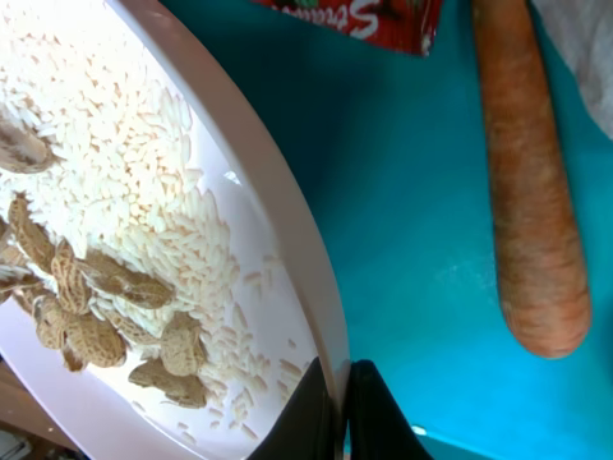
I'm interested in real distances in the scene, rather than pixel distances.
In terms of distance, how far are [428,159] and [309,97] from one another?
47mm

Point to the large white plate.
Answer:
[254,192]

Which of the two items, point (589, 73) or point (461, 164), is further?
point (461, 164)

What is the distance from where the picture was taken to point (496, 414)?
184 millimetres

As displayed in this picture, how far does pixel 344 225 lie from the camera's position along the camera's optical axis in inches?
6.51

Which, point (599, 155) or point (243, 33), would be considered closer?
point (599, 155)

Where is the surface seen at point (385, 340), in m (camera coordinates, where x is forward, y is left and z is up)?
(0.186, -0.036, -0.050)

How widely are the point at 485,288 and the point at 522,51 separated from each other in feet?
0.29

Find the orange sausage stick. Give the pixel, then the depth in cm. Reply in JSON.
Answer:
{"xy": [534, 192], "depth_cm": 11.3}

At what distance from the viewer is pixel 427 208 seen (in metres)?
0.15

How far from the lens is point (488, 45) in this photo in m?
0.11

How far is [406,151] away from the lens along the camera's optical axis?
14.3 centimetres

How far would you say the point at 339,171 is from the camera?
15.6cm

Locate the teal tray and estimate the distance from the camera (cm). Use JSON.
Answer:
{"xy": [419, 257], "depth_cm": 16.0}

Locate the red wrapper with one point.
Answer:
[355, 17]

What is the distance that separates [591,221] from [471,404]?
103 mm

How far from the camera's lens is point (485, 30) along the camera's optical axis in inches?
4.20

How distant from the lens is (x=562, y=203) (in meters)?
0.11

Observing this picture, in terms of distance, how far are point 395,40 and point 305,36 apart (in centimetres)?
3.2

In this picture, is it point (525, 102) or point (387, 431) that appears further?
point (525, 102)

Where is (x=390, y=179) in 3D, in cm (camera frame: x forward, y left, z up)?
(15.0, -3.1, 1.8)
